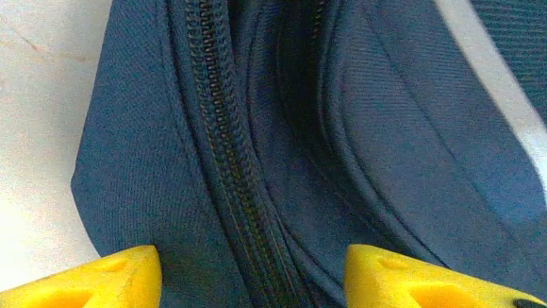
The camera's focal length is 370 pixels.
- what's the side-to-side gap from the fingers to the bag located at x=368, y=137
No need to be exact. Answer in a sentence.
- The sideways correction needed to align the end effector with the bag located at x=368, y=137 is 2 inches right.
